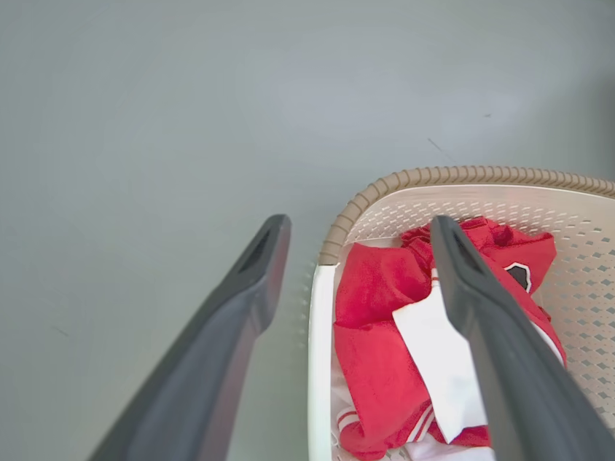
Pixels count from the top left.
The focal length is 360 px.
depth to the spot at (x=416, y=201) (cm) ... 22.3
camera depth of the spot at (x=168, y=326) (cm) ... 29.4
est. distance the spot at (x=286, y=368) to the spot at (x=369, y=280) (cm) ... 10.5
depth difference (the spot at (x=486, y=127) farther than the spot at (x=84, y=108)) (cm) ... 7.2
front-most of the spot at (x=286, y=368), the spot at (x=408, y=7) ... spot at (x=286, y=368)
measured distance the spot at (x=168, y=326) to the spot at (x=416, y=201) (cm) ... 21.2
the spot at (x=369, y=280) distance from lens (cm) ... 27.2
